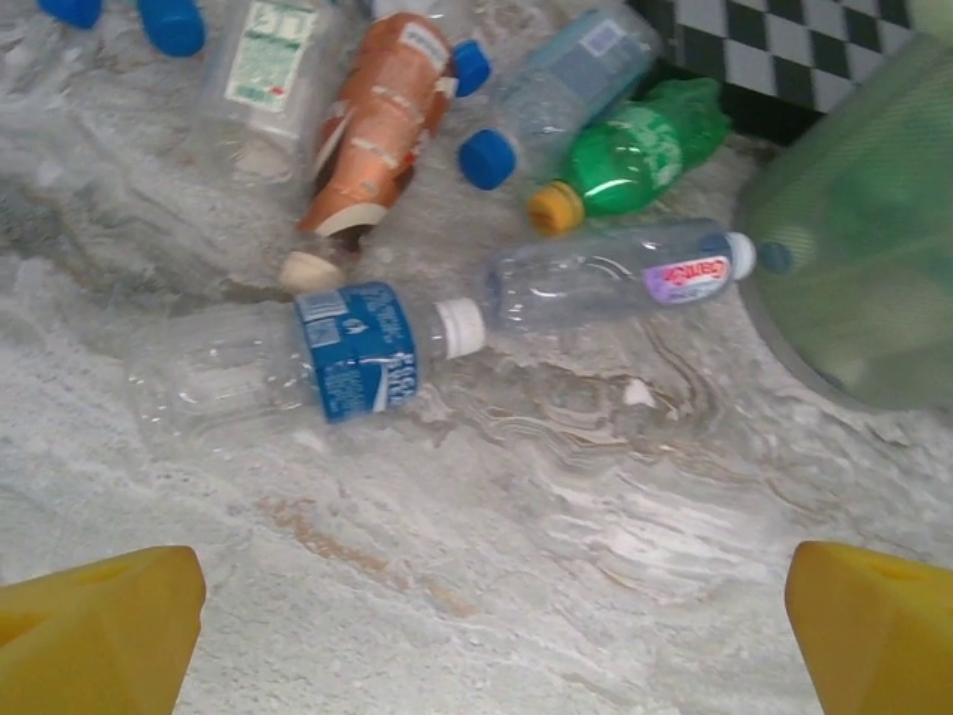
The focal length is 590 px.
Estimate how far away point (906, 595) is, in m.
0.070
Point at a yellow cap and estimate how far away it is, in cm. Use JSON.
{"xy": [554, 209], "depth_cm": 33.8}
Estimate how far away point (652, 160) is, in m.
0.350
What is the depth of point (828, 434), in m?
0.407
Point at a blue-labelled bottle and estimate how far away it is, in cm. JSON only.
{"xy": [590, 66], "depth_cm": 35.7}
